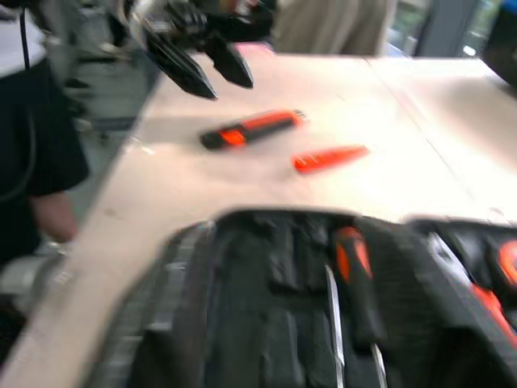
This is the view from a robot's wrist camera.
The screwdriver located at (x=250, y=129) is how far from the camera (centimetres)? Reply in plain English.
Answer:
The distance between the lens and the screwdriver located at (x=250, y=129) is 38.6 cm.
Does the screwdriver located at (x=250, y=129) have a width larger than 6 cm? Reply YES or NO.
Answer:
NO
